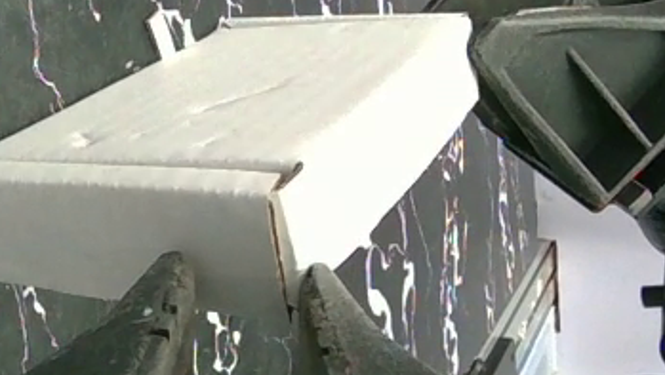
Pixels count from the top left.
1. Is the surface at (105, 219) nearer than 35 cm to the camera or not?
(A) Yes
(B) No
A
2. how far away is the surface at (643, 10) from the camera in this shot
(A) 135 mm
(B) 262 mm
B
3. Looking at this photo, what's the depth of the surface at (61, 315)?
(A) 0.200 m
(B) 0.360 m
A
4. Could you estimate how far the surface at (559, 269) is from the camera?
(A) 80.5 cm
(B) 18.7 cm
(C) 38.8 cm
A
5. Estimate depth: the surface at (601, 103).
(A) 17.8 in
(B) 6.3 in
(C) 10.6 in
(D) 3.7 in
C
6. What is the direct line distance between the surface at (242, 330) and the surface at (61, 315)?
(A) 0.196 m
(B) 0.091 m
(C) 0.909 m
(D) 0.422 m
B
